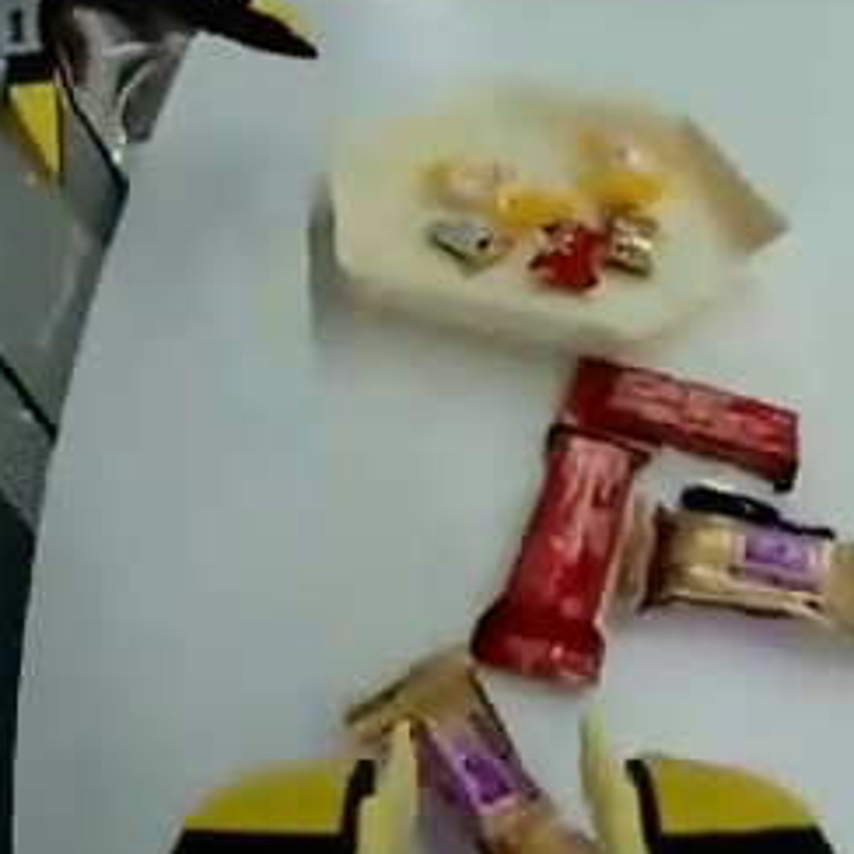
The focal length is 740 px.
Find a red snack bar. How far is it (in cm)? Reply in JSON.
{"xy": [628, 404], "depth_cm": 25.8}
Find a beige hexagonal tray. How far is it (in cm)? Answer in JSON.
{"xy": [526, 127], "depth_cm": 39.6}
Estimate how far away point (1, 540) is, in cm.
22.8
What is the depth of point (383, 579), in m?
0.224
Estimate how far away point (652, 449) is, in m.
0.259
